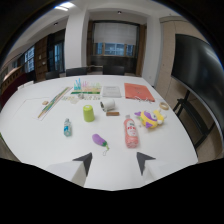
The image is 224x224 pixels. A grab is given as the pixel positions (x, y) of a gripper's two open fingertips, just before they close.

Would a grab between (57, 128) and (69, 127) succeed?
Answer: No

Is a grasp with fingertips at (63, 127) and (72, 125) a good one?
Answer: Yes

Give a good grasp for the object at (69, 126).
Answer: [[62, 129], [73, 128]]

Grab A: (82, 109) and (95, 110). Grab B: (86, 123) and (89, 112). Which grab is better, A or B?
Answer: A

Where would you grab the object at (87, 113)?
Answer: [[81, 113], [94, 110]]

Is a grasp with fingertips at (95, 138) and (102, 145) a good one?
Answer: No

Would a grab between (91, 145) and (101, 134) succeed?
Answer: Yes

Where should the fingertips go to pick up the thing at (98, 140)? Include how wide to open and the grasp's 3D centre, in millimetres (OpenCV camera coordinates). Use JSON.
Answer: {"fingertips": [[93, 147], [104, 137]], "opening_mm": 79, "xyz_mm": [-64, 148, 420]}

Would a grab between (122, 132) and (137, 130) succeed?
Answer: Yes

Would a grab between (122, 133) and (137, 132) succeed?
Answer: Yes

